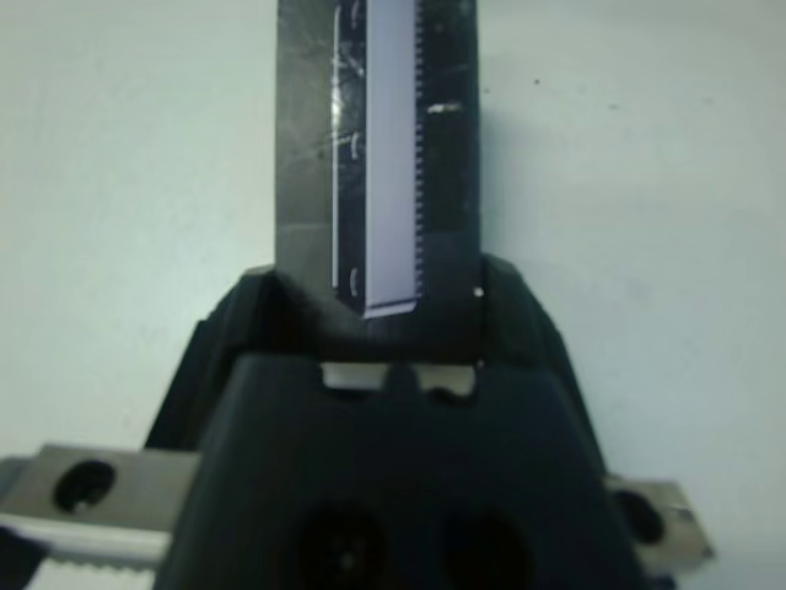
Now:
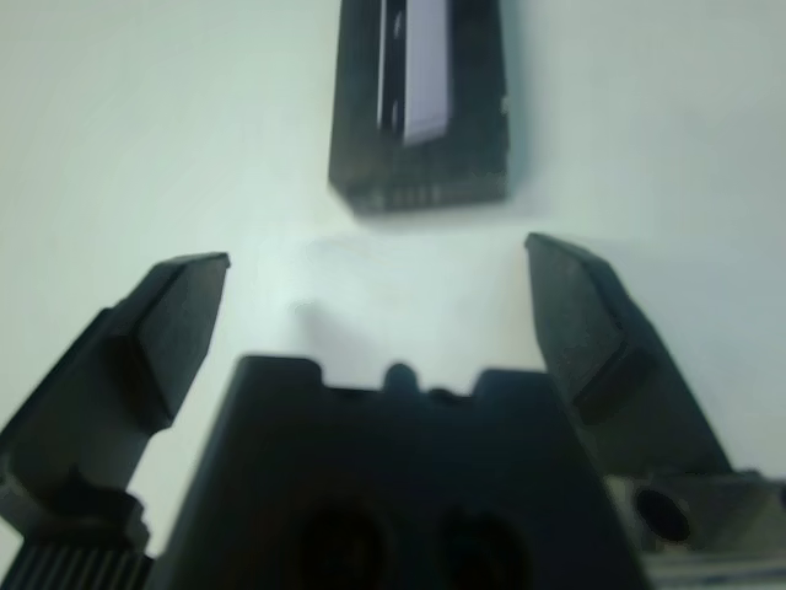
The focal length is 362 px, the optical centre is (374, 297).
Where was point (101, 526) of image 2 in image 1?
on the gripper
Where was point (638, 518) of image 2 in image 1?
on the gripper
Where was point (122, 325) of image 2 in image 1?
on the gripper
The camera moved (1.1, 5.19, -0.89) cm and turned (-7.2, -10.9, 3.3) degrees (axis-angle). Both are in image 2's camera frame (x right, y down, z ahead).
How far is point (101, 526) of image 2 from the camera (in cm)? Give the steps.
Same point in image 1: it moves with the camera, so can't triangulate
Depth: about 5.7 cm
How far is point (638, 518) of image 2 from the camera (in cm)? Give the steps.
Same point in image 1: it moves with the camera, so can't triangulate
Depth: about 4.9 cm
